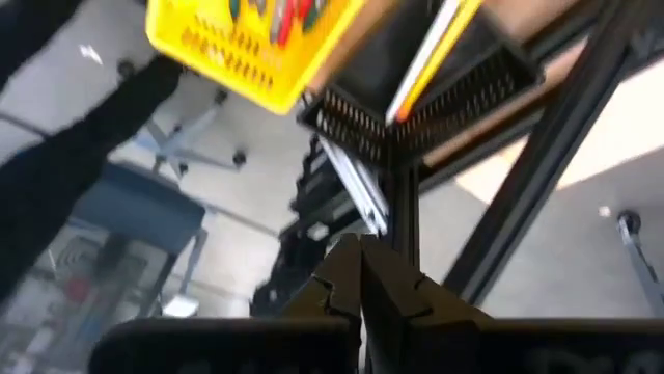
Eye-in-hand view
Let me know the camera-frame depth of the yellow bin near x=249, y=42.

10.9in

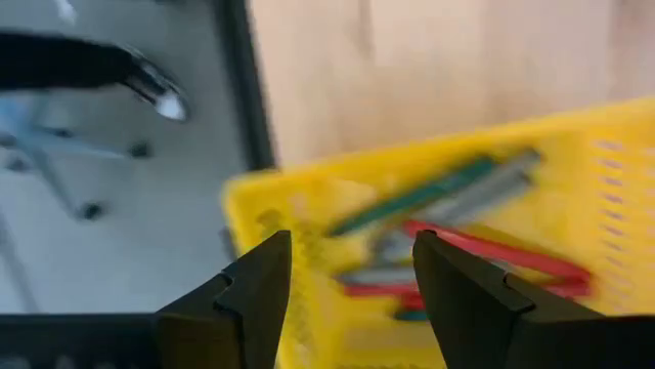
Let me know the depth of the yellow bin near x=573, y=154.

5.3in

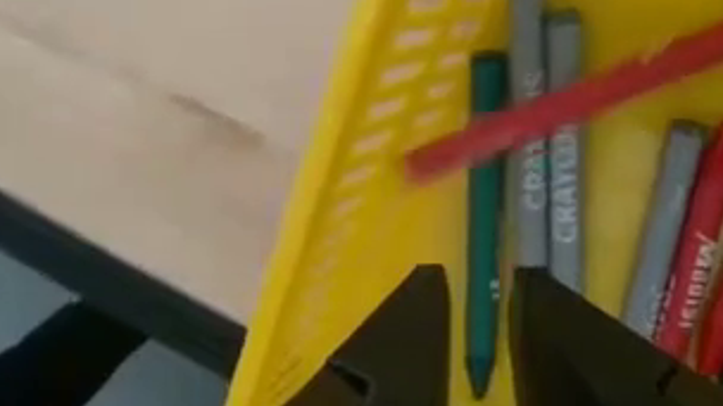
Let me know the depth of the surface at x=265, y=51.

7.6in

